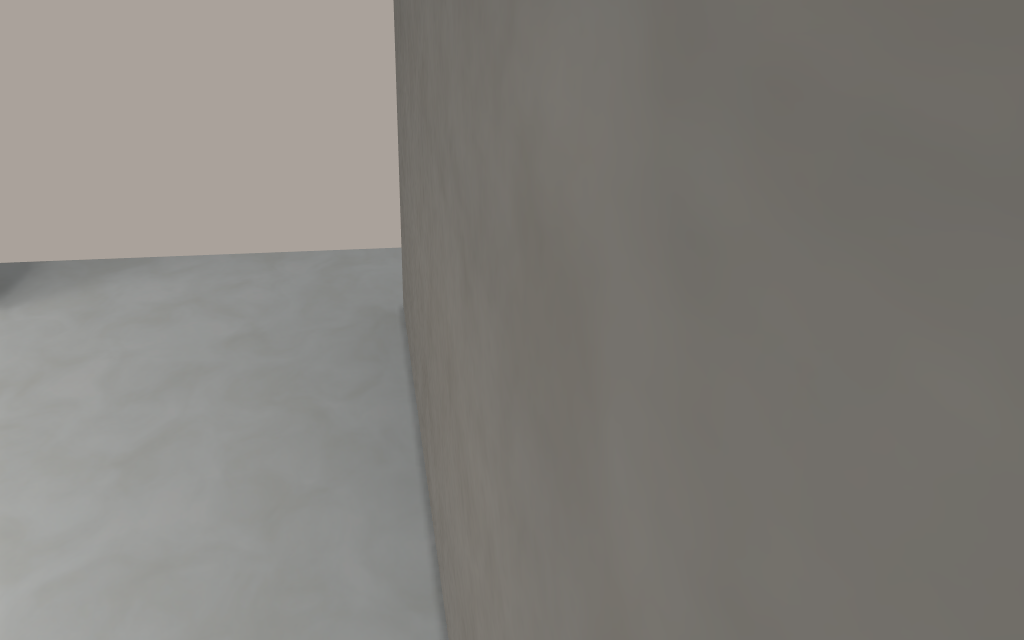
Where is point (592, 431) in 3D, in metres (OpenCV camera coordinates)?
(0.075, 0.105, 0.591)

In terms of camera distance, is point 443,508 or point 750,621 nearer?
point 750,621

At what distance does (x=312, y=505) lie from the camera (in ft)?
9.034

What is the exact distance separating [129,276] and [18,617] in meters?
2.439

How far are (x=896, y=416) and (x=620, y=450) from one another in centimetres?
29.7

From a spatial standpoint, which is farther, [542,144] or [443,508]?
[443,508]

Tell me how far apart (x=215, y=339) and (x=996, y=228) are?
12.941 ft

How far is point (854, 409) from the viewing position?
0.864 ft

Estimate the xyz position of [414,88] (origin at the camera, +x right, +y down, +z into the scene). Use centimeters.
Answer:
(-34.6, -82.2, 223.8)

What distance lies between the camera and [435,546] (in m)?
2.627

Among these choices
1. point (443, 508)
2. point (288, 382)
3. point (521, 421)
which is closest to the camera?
point (521, 421)

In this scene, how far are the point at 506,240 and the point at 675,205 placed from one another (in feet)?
1.693

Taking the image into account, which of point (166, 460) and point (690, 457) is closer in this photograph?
point (690, 457)

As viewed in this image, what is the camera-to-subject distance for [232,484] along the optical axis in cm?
281.7

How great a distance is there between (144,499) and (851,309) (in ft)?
10.175

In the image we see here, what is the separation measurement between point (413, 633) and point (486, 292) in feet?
5.726

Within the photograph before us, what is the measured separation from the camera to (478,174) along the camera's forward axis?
43.07 inches

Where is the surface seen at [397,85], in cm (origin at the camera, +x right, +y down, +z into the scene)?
(-58.1, -119.0, 320.0)

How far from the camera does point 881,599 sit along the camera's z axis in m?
0.255

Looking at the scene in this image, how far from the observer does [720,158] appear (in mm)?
350

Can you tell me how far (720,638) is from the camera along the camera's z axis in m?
0.383

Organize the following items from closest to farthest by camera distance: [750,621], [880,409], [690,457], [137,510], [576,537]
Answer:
1. [880,409]
2. [750,621]
3. [690,457]
4. [576,537]
5. [137,510]

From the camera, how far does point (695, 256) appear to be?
38.4 cm
